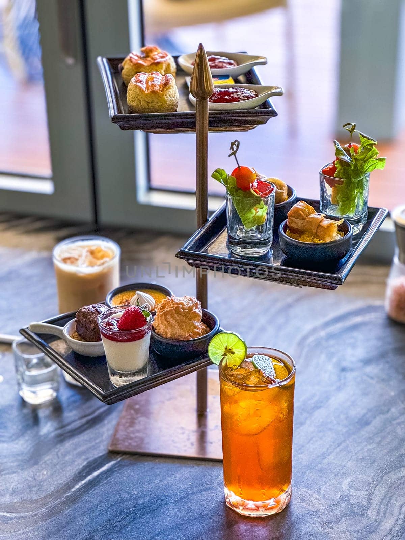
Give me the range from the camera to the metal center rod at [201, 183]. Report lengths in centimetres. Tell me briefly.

The range from the camera to the metal center rod at [201, 183] is 104.0cm.

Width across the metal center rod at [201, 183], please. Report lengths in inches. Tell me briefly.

The span of the metal center rod at [201, 183] from edge to edge is 0.4in.

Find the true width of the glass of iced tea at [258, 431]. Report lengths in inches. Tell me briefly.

The physical width of the glass of iced tea at [258, 431] comes out to 2.5in.

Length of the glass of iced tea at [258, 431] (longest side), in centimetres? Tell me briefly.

In real life, the glass of iced tea at [258, 431] is about 15.3cm long.

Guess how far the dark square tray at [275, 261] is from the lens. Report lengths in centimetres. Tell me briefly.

Relative to the camera, the dark square tray at [275, 261] sits at a depth of 96.6cm.

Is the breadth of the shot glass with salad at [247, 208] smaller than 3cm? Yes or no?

no

